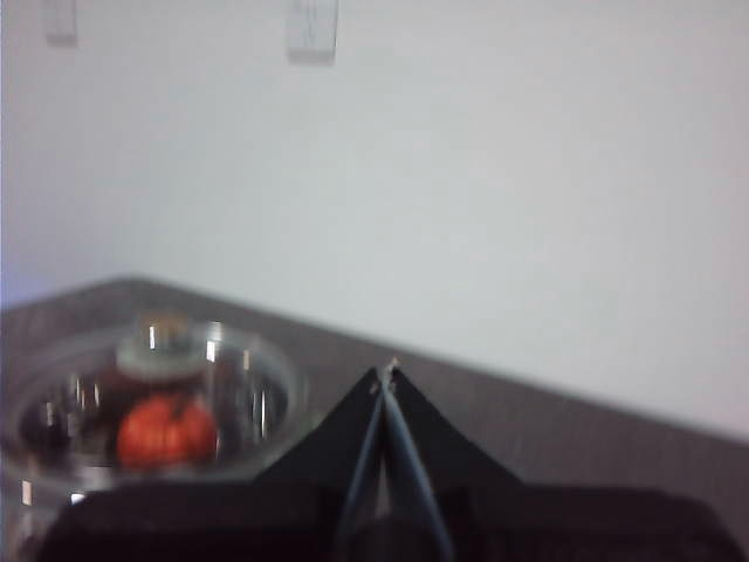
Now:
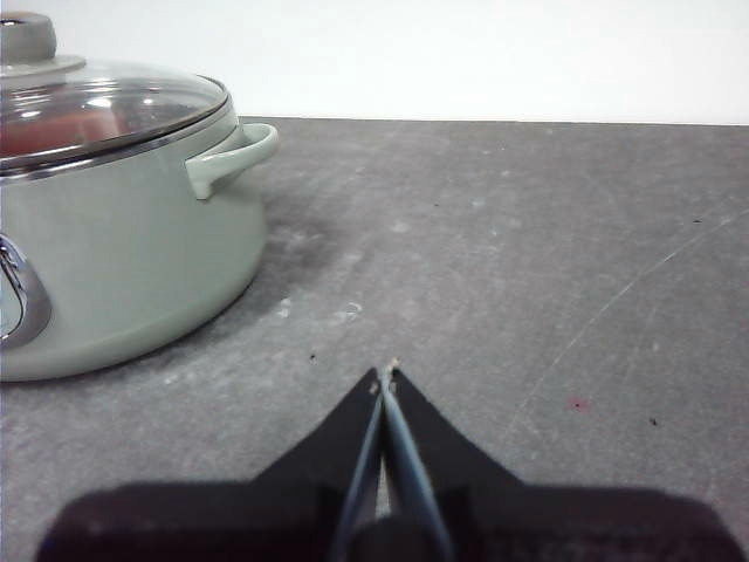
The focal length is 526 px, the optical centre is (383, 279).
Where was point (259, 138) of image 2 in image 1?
hidden
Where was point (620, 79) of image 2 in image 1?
[628, 370]
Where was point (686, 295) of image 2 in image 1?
out of view
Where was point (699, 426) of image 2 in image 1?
out of view
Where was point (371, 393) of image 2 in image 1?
on the gripper
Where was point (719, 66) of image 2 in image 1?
[715, 381]
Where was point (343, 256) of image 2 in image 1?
hidden
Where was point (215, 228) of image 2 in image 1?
hidden
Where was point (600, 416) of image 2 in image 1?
out of view
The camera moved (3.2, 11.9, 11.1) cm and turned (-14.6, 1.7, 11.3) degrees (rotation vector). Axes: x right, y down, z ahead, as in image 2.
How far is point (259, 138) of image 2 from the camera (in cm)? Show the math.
Same point in image 1: hidden, so can't triangulate
Depth by eye ≈ 35.1 cm
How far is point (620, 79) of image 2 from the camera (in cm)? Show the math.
Same point in image 1: (628, 370)
Lens distortion: small
Without the rotation = (628, 370) rotated by (14.6, -1.7, -11.3) degrees = (609, 188)
Disparity in y = 188 − 79 = 109 px
Pixels from centre = 188 − 279 = -91 px
Depth = (focal length × move down − pixels from centre × move ahead) / disparity = (526 × 11.9 − (-91) × 11.1) / 109 = (6259.4 − (-1010.1)) / 109 = 7269.5 / 109 = 66.7 cm
